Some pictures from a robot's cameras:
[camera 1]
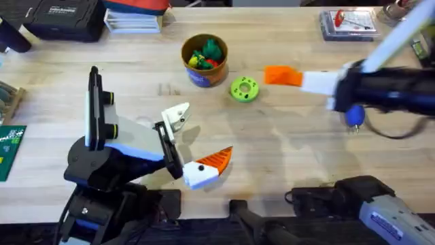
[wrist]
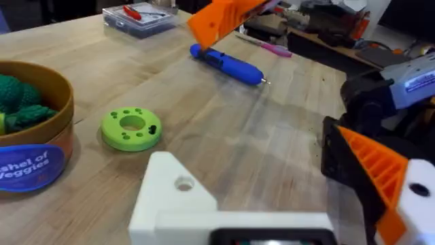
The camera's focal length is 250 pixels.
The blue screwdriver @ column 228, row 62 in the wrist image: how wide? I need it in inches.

1.8

